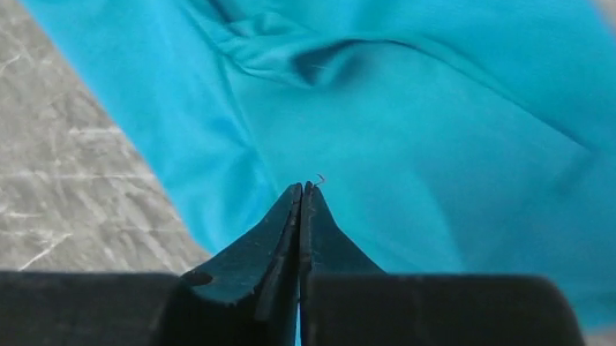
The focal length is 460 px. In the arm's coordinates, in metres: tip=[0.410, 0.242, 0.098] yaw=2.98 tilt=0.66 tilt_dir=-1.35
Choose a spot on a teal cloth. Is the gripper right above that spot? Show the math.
Teal cloth: pixel (377, 29)
Spot straight below the gripper: (352, 138)
Error right in the picture ≈ 0.010 m
Error up in the picture ≈ 0.050 m
Picture right, in the arm's axes = (cos(yaw), sin(yaw)) = (cos(2.98), sin(2.98)) = (-0.987, 0.161)
Picture up, in the arm's axes = (-sin(yaw), cos(yaw)) = (-0.161, -0.987)
Move = error right × picture right + error up × picture up = 0.010 × (-0.987, 0.161) + 0.050 × (-0.161, -0.987) = (-0.018, -0.048) m
Goal = tip + move = (0.410, 0.242) + (-0.018, -0.048) = (0.392, 0.194) m
Distance to move = √((-0.018)² + (-0.048)²) = 0.051 m
Lined up (within 0.02 m)? 0.051 ≥ 0.02, so no
